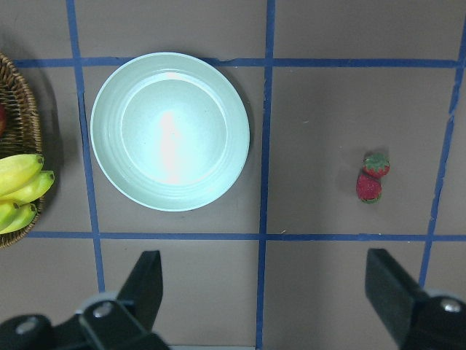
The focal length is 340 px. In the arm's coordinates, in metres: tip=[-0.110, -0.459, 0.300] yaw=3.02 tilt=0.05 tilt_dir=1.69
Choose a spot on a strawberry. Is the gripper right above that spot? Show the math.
Strawberry: pixel (376, 167)
Going straight down, the gripper lands at: (249, 145)
Error right in the image ≈ 0.160 m
Error up in the image ≈ -0.026 m
Image right, in the arm's axes = (cos(yaw), sin(yaw)) = (cos(3.02), sin(3.02)) = (-0.993, 0.121)
Image up, in the arm's axes = (-sin(yaw), cos(yaw)) = (-0.121, -0.993)
Move = error right × image right + error up × image up = 0.160 × (-0.993, 0.121) + (-0.026) × (-0.121, -0.993) = (-0.156, 0.045) m
Target = tip + move = (-0.110, -0.459) + (-0.156, 0.045) = (-0.266, -0.414) m
Distance to move = √((-0.156)² + 0.045²) = 0.162 m
Lined up (within 0.02 m)? 0.162 ≥ 0.02, so no
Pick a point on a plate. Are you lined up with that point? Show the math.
Plate: pixel (170, 125)
Going straight down, the gripper lands at: (249, 145)
Error right in the image ≈ -0.101 m
Error up in the image ≈ 0.028 m
Image right, in the arm's axes = (cos(yaw), sin(yaw)) = (cos(3.02), sin(3.02)) = (-0.993, 0.121)
Image up, in the arm's axes = (-sin(yaw), cos(yaw)) = (-0.121, -0.993)
Move = error right × image right + error up × image up = -0.101 × (-0.993, 0.121) + 0.028 × (-0.121, -0.993) = (0.097, -0.040) m
Target = tip + move = (-0.110, -0.459) + (0.097, -0.040) = (-0.013, -0.499) m
Distance to move = √(0.097² + (-0.040)²) = 0.105 m
Lined up (within 0.02 m)? 0.105 ≥ 0.02, so no
